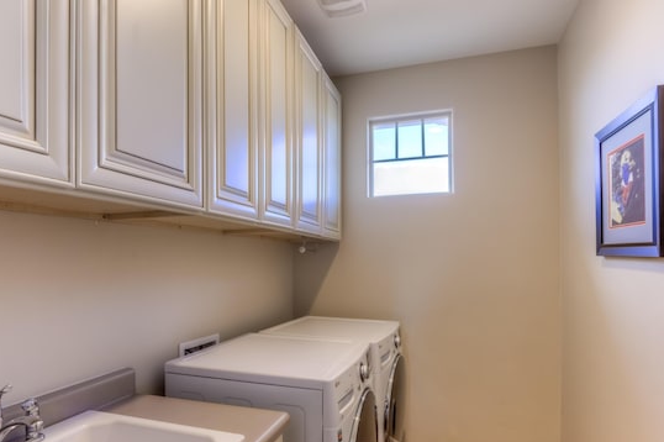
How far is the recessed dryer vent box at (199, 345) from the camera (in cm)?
172.6
